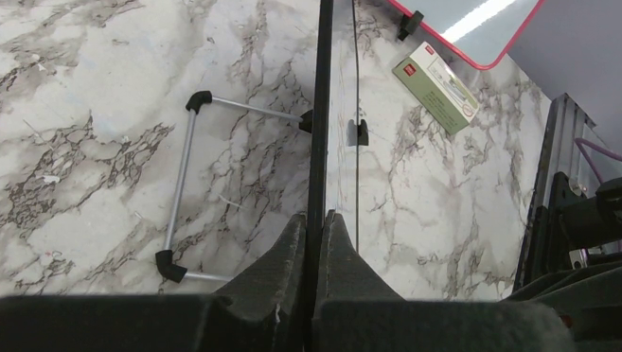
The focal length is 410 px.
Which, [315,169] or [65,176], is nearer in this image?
[315,169]

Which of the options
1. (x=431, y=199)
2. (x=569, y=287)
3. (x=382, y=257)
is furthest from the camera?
(x=431, y=199)

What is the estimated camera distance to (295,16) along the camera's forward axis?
45.6 cm

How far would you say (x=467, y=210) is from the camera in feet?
1.537

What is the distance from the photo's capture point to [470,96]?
0.504m

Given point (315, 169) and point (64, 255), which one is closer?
point (315, 169)

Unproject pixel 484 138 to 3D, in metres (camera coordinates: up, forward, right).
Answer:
(0.051, 0.546, 0.237)

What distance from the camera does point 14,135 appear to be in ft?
0.898

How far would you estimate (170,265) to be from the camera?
285mm

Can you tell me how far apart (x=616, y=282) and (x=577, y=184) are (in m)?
0.487

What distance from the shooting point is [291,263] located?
99mm

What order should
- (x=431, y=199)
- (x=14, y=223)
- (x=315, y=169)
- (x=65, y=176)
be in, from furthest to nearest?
(x=431, y=199), (x=65, y=176), (x=14, y=223), (x=315, y=169)

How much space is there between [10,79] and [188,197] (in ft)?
0.461

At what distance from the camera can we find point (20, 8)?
1.014ft

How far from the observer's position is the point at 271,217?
0.341 metres

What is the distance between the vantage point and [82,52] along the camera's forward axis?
0.319 metres

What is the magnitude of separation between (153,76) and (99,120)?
0.060 m

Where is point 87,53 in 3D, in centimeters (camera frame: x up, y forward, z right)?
(9.4, 32.0, -17.0)

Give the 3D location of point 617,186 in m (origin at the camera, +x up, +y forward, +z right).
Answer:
(-0.013, 0.455, 0.359)

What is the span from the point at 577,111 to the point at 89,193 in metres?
0.792

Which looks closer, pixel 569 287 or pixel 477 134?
pixel 569 287

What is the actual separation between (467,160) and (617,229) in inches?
7.44

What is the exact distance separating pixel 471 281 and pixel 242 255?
0.252 m
